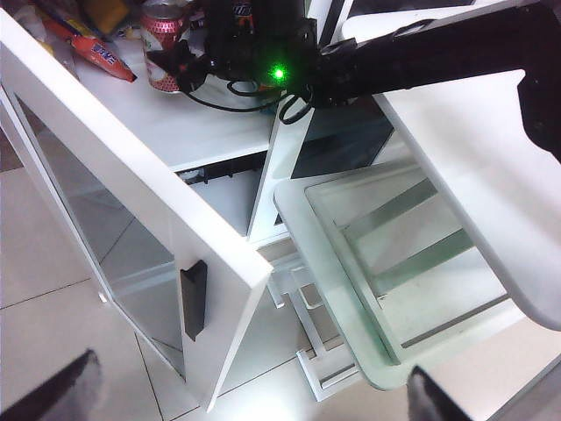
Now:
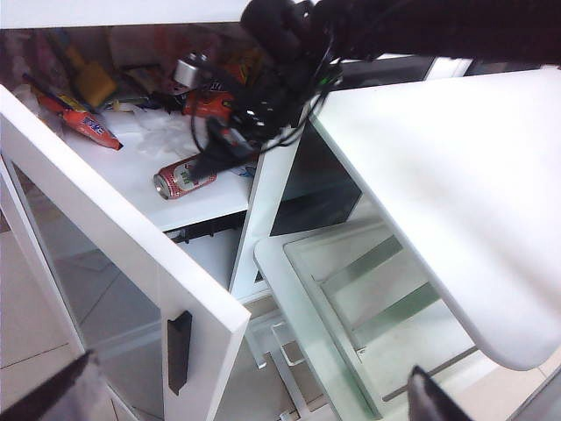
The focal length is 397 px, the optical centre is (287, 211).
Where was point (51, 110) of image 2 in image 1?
[58, 36]
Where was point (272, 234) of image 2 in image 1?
[293, 177]
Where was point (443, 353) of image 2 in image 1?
[466, 302]
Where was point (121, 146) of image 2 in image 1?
[135, 77]
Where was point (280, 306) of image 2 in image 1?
[300, 250]
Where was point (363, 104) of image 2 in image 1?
hidden
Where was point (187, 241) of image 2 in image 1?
[205, 181]
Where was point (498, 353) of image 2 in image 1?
[539, 311]
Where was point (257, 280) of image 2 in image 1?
[276, 223]
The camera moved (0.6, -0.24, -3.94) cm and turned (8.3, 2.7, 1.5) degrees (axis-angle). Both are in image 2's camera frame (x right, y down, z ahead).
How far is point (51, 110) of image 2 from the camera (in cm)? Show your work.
Match in image 1: (58, 36)
Lens distortion: small
Corrected for the turn = (58, 36) rotated by (-8.3, -2.7, -1.5) degrees = (41, 103)
Parallax in x = 41 − 51 = -10 px
Pixels from centre = 41 − 287 = -246 px
Depth = (focal length × move right − pixels from centre × move ahead) ÷ parallax = (397 × 0.6 − (-246) × (-3.94)) ÷ (-10) = (238.2 − 969.24) ÷ (-10) = -731.04 ÷ (-10) = 73.1 cm
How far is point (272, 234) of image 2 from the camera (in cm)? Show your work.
Match in image 1: (293, 177)
Lens distortion: small
Corrected for the turn = (293, 177) rotated by (-8.3, -2.7, -1.5) degrees = (274, 235)
Parallax in x = 274 − 272 = 2 px, too small to triangulate
Depth by eye ≈ 95.2 cm
